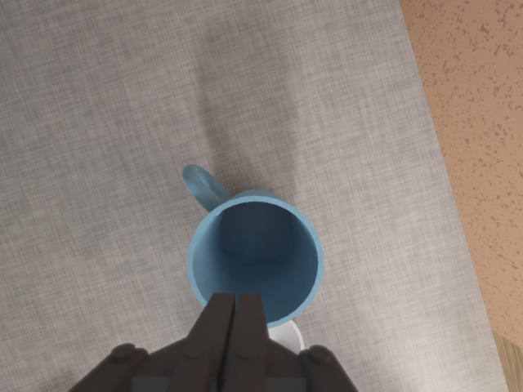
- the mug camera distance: 9 in
